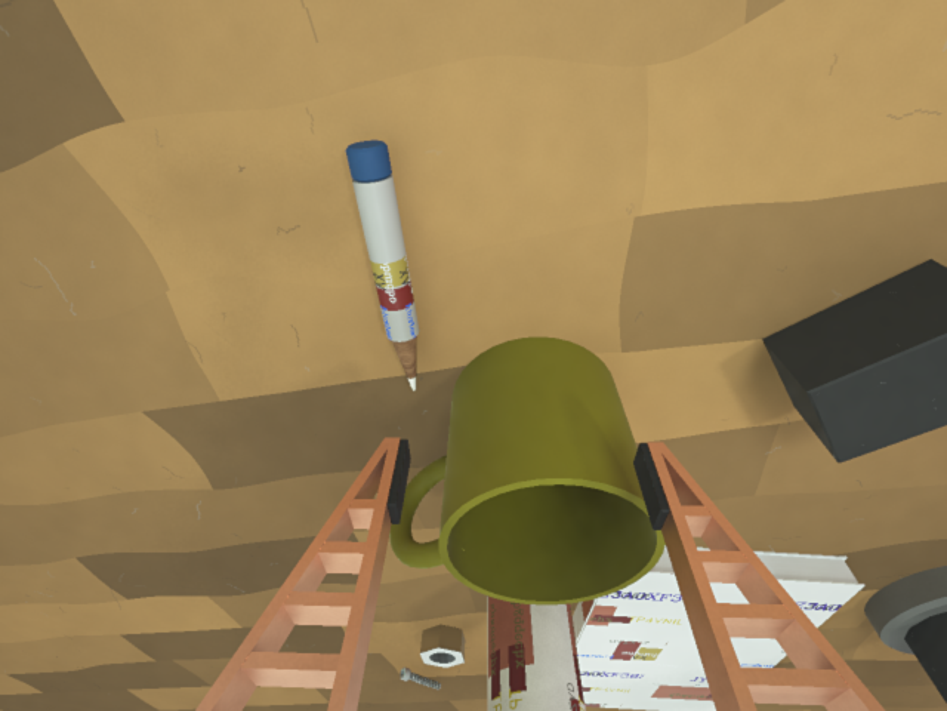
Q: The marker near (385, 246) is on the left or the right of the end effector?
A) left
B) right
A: A
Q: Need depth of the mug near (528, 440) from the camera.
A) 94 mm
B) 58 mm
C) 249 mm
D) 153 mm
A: D
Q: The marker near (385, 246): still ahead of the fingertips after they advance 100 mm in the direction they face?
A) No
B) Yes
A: A
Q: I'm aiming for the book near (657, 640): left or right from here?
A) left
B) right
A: B
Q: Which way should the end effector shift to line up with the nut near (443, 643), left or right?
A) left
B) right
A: A
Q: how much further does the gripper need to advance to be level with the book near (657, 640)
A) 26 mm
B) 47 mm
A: B
